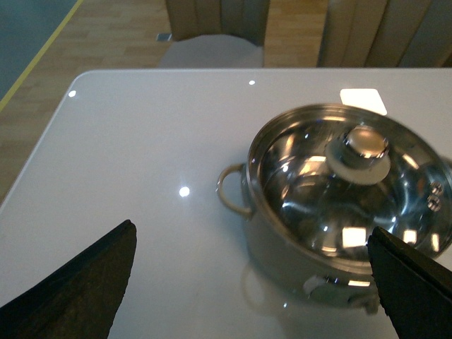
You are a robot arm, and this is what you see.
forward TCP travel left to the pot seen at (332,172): 7.3 in
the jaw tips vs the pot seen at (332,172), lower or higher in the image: lower
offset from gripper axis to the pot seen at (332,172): 4.2 in right / 3.2 in down
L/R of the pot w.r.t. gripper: right
